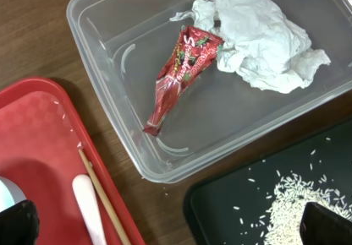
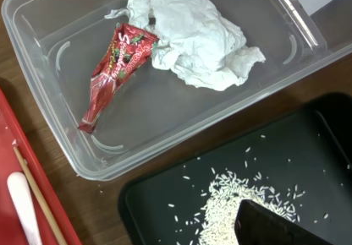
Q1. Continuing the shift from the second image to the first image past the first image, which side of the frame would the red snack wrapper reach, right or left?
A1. right

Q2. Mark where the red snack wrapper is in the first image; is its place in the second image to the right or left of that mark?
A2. left

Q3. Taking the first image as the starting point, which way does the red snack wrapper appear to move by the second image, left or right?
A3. left

